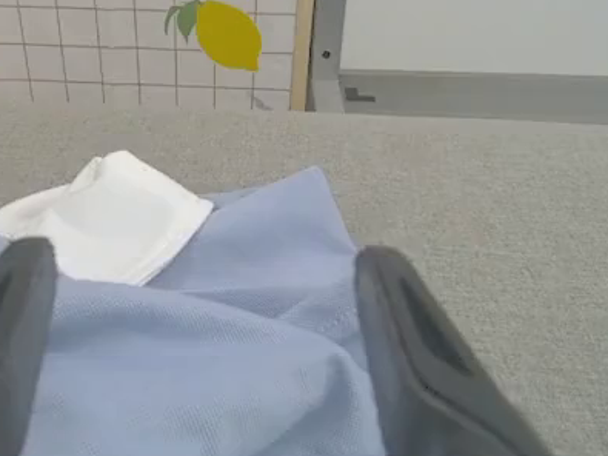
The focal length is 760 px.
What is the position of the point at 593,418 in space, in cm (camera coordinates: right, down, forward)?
(9.7, 6.4, 28.0)

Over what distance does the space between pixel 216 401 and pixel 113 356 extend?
0.099ft

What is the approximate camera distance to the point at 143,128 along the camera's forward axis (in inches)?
16.49

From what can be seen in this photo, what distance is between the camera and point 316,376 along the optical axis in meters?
0.218

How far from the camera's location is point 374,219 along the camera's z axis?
36.0cm

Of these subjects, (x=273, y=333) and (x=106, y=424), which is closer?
(x=106, y=424)

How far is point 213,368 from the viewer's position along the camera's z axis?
20.8cm

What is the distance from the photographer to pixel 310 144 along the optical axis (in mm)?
416

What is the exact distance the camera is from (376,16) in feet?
3.569

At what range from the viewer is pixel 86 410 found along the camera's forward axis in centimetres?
18.6

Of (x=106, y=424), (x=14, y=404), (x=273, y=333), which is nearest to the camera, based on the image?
(x=14, y=404)

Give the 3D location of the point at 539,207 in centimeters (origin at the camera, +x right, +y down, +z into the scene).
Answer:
(11.1, -1.0, 38.5)

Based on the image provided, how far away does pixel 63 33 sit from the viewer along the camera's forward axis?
35.72 inches

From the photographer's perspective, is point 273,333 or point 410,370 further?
point 273,333

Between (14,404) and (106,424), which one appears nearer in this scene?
(14,404)

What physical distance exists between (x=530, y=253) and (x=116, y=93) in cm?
70.2

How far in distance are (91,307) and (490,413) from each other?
140 mm

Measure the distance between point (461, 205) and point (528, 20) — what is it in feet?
2.651

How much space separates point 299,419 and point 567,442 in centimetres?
10.5

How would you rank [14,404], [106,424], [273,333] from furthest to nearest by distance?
[273,333]
[106,424]
[14,404]

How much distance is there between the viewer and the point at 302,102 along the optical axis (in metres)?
0.977

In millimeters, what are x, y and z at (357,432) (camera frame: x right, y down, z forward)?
(15, 59, 228)

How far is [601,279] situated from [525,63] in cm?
86.0
